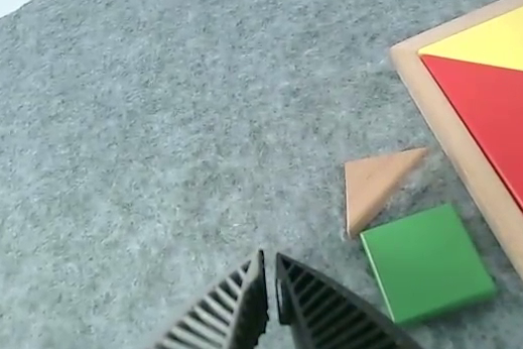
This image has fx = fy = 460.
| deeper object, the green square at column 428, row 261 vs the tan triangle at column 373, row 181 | tan triangle |
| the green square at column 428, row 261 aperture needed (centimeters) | 3.5 |
